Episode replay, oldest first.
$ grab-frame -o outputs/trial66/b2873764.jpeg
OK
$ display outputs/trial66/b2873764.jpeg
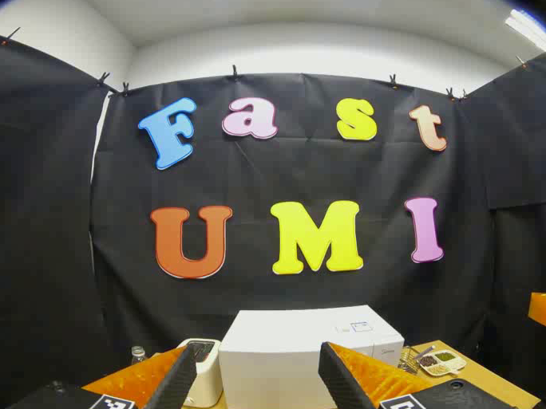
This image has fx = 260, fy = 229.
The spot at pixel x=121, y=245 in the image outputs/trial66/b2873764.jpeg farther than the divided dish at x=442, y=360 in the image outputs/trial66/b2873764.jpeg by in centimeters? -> That's about 30.5 centimeters.
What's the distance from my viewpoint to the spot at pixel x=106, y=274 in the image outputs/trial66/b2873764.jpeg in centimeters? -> I'd say 78.4 centimeters.
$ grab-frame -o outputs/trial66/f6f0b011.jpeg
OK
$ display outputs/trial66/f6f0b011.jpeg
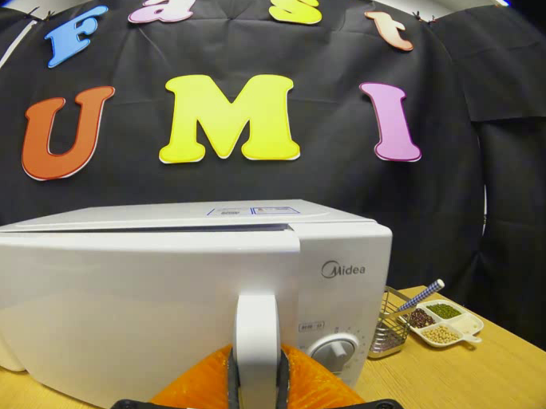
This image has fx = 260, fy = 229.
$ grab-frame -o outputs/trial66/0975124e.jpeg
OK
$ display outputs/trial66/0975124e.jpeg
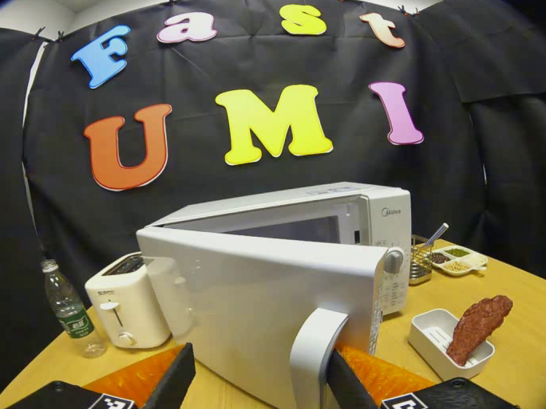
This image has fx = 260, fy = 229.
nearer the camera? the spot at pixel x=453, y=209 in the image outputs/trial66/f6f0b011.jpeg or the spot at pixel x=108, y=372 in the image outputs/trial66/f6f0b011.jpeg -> The nearer one is the spot at pixel x=108, y=372 in the image outputs/trial66/f6f0b011.jpeg.
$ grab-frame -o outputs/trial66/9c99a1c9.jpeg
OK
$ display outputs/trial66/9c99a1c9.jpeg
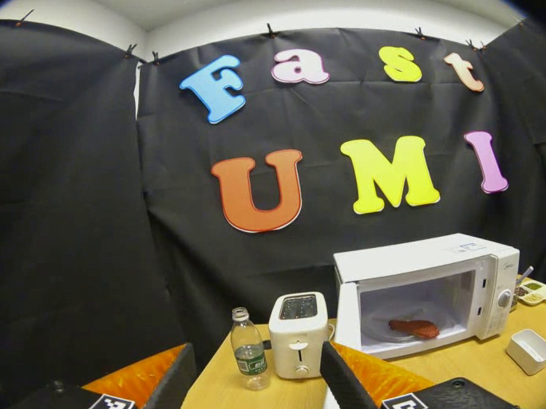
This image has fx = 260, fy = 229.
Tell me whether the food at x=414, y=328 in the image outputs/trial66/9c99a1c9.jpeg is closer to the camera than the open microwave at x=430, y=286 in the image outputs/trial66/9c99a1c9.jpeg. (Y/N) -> Y.
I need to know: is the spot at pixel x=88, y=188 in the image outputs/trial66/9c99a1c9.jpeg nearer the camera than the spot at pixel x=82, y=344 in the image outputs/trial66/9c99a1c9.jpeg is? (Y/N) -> N.
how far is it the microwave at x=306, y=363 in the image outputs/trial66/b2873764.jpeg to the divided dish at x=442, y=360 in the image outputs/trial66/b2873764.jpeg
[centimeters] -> It comes to 51.8 centimeters.
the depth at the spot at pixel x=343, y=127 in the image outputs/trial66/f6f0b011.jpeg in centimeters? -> Its depth is about 64.9 centimeters.
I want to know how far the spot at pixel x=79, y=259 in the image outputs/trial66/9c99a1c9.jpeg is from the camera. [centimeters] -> Close to 54.3 centimeters.
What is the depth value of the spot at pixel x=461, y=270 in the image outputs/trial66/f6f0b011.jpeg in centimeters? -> The spot at pixel x=461, y=270 in the image outputs/trial66/f6f0b011.jpeg sits about 65.1 centimeters away.
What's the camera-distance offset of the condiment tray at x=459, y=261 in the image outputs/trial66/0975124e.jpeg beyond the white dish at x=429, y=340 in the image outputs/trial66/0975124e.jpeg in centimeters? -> Roughly 25.0 centimeters farther from the camera.
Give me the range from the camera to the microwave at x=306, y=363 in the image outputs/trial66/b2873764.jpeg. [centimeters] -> Roughly 39.9 centimeters.
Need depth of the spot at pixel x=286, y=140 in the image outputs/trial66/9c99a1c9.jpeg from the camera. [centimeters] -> That's 86.4 centimeters.
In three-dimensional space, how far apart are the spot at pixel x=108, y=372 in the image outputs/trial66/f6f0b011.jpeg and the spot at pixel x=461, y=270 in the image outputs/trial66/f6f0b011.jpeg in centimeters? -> About 93.1 centimeters apart.
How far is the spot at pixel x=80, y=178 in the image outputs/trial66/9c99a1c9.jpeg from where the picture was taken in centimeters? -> Approximately 60.3 centimeters.
